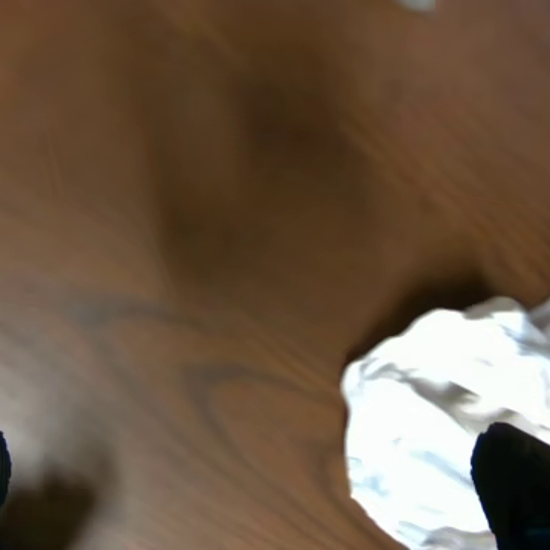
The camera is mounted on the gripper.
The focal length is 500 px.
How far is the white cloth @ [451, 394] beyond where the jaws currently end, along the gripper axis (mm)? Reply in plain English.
The forward offset of the white cloth @ [451, 394] from the gripper's fingertips along the approach axis is 214 millimetres.
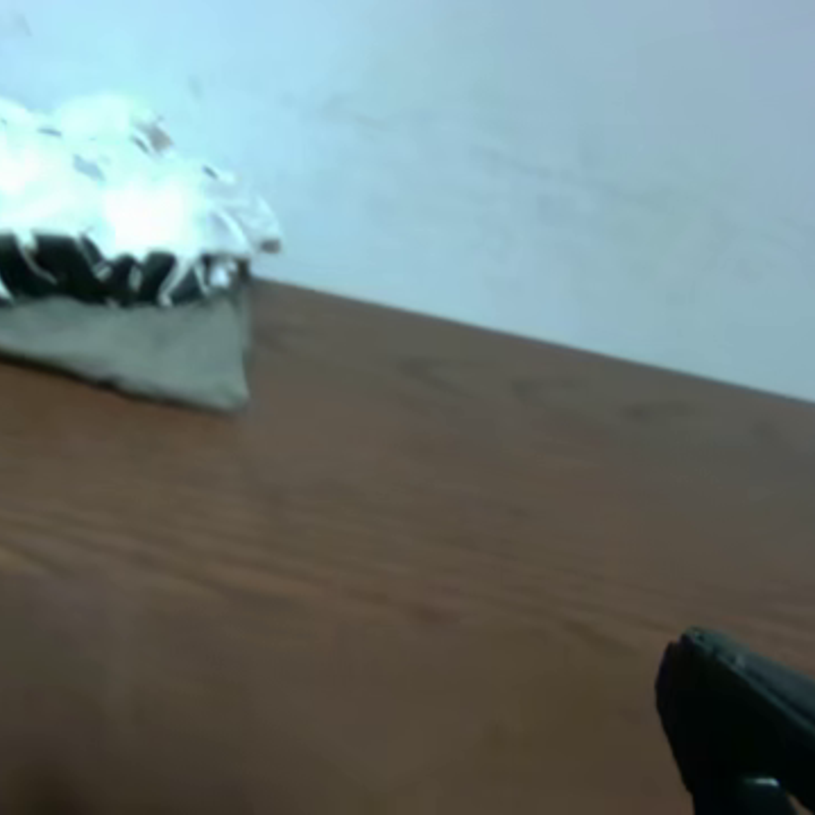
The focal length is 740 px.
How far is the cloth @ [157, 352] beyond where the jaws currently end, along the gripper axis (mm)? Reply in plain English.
The forward offset of the cloth @ [157, 352] from the gripper's fingertips along the approach axis is 318 millimetres.
